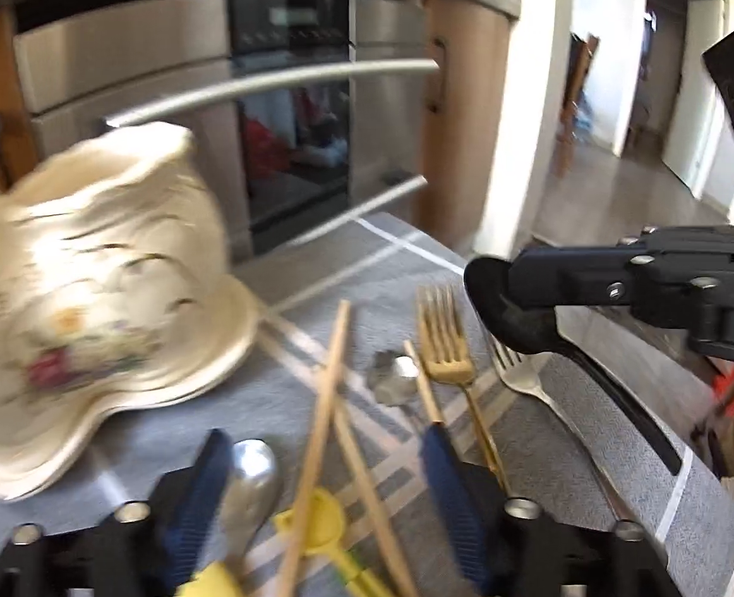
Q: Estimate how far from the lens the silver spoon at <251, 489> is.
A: 0.137 m
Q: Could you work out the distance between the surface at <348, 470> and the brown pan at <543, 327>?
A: no brown pan in view
